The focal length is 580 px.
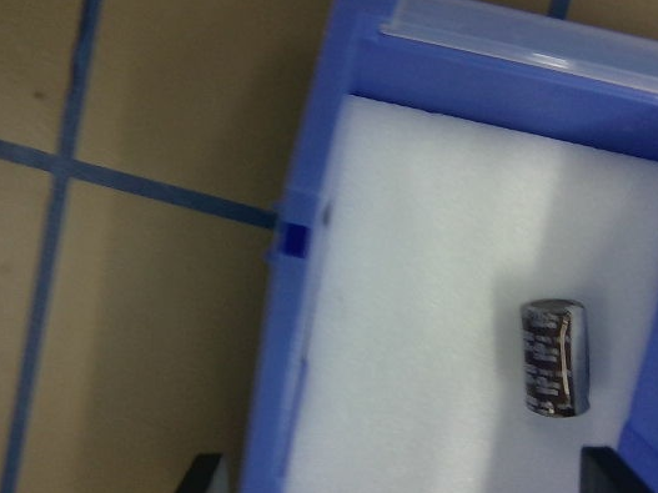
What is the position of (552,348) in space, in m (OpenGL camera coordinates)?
(0.111, -0.051, -0.280)

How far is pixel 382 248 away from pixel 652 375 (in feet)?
0.50

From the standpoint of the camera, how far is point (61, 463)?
32.9 centimetres

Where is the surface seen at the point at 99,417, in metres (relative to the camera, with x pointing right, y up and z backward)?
(-0.126, -0.094, -0.323)

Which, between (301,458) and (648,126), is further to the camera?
(301,458)

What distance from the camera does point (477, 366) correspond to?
0.992 feet

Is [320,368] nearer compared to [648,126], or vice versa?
[648,126]

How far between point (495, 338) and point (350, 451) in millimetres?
99

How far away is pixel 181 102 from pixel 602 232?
223mm

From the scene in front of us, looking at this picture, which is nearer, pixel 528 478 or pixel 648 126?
pixel 648 126

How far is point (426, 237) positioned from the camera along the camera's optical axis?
0.960 feet

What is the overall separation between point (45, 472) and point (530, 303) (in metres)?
0.28

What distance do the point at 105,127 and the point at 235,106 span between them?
6.5 centimetres

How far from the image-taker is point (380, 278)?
0.974ft

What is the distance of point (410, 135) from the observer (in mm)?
286

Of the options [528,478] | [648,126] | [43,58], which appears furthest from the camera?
[528,478]

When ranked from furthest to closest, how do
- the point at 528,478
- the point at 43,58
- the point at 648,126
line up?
the point at 528,478 > the point at 43,58 > the point at 648,126

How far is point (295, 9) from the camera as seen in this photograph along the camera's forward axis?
0.28 m

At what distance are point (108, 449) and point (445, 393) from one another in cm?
18.9

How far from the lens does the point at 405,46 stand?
0.23 meters

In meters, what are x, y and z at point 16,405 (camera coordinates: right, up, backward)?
(-0.170, -0.087, -0.324)

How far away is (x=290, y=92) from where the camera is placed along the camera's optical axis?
29.0 centimetres

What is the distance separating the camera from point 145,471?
1.084ft
